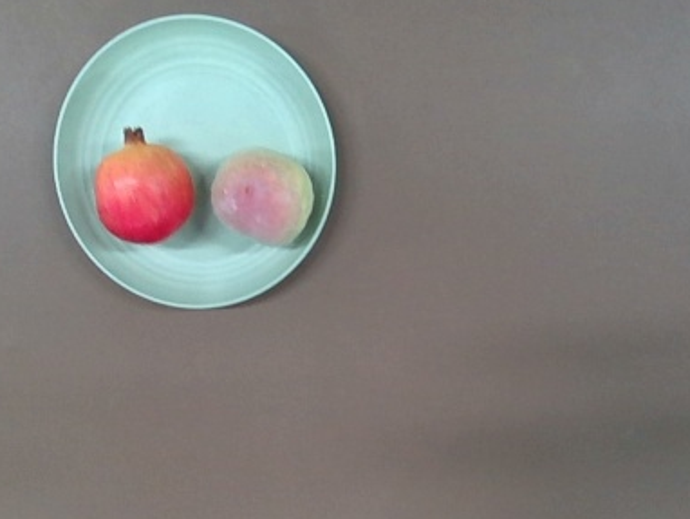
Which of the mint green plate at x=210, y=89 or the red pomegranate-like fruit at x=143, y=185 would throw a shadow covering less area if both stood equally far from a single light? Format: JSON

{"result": "the red pomegranate-like fruit"}

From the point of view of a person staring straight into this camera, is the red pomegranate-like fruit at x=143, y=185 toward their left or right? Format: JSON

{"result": "right"}

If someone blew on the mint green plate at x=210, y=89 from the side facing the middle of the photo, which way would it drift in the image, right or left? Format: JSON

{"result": "left"}

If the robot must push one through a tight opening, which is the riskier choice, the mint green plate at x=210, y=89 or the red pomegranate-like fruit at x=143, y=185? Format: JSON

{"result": "the mint green plate"}

